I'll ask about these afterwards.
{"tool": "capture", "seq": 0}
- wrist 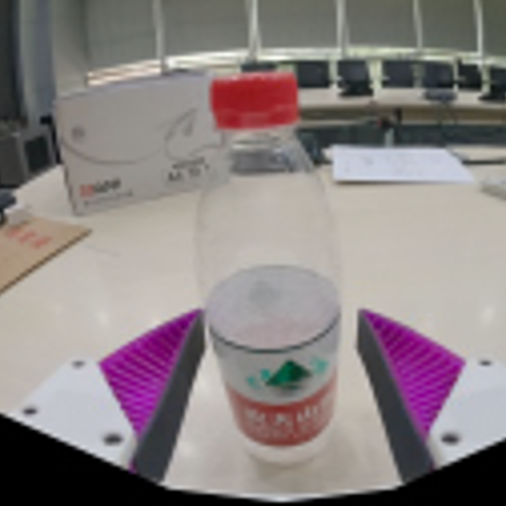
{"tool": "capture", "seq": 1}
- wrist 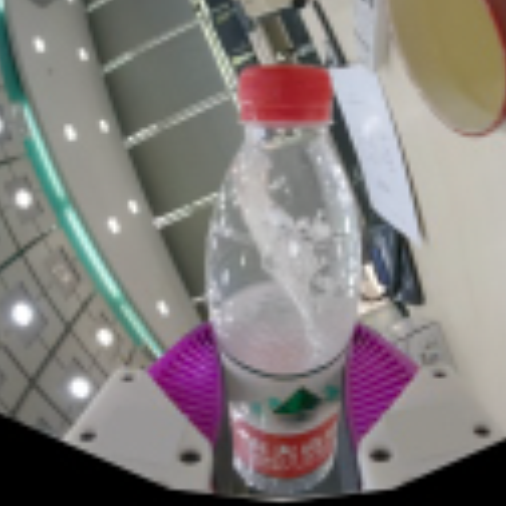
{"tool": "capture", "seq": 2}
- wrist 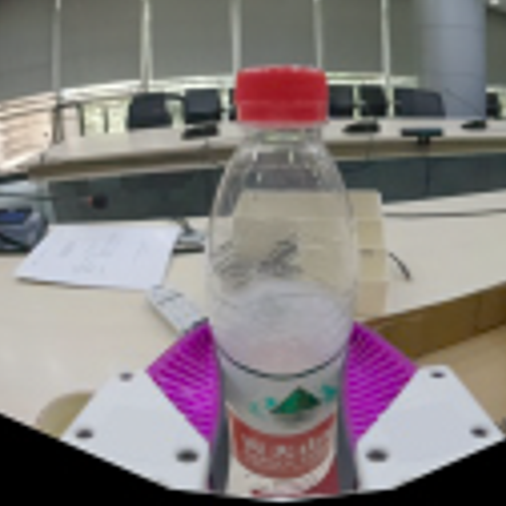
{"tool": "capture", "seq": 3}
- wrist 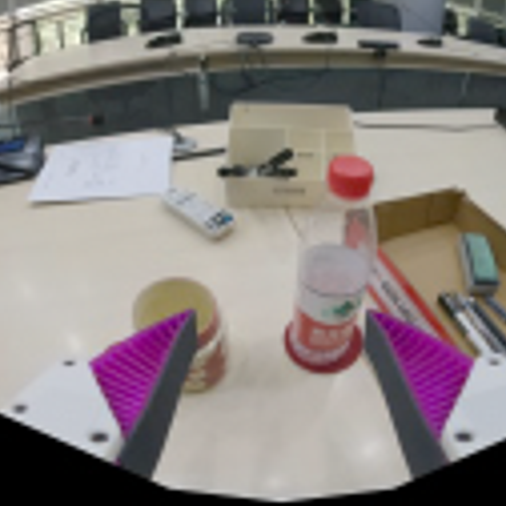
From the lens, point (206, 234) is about 52 centimetres away.
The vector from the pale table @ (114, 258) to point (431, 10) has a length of 456 centimetres.
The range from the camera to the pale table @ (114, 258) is 49 centimetres.
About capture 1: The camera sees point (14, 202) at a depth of 241 centimetres.
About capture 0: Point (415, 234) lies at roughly 45 centimetres from the camera.
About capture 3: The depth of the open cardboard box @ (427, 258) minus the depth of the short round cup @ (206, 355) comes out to 16 centimetres.
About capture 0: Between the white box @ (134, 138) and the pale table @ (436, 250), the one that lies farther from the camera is the white box.
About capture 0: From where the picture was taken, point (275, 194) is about 12 centimetres away.
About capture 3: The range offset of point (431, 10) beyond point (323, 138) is 252 centimetres.
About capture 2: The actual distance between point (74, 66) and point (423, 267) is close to 521 centimetres.
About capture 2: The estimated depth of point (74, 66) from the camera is 402 centimetres.
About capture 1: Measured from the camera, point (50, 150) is 309 centimetres away.
